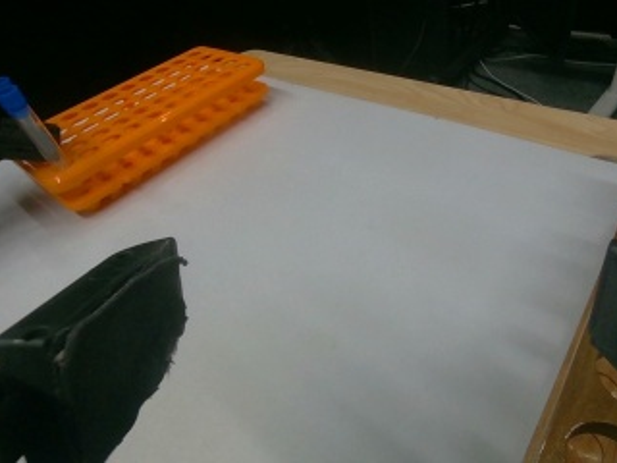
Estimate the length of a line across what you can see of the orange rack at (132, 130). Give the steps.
Real size ≈ 24.3 cm
Opposite edges: (39, 184), (256, 58)
Size in the image = √((256 − 39)² + (184 − 58)²) = 251 px
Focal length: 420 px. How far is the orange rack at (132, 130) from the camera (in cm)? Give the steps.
Distance = focal length × real size / size in the image = 420 × 24.3 / 251 = 40.7 cm
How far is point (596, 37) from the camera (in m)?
1.851
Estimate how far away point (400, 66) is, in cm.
157.8
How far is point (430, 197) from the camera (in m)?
0.324
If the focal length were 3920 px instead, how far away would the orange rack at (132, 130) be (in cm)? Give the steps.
Distance = focal length × real size / size in the image = 3920 × 24.3 / 251 = 379.5 cm
